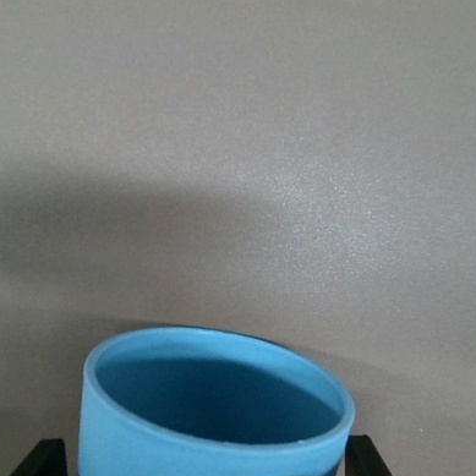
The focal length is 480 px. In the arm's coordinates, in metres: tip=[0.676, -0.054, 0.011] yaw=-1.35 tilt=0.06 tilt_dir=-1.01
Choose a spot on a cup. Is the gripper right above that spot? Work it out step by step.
Cup: at (212, 457)
Spot straight below the gripper: (206, 445)
Gap right in the image ≈ 0.002 m
Gap up in the image ≈ 0.022 m, after correcting for the viewing angle (in raw pixels, the point is below the landing spot)
Image right, in the arm's axes = (cos(yaw), sin(yaw)) = (cos(-1.35), sin(-1.35)) = (0.219, -0.976)
Image up, in the arm's axes = (-sin(yaw), cos(yaw)) = (0.976, 0.219)
Move = gap right * image right + gap up * image up = 0.002 * (0.219, -0.976) + 0.022 * (0.976, 0.219) = (0.022, 0.003) m
New position = tip + move = (0.676, -0.054) + (0.022, 0.003) = (0.698, -0.051) m
Distance to move = sqrt(0.022^2 + 0.003^2) = 0.022 m
Lined up (within 0.02 m)? 0.022 >= 0.02, so no
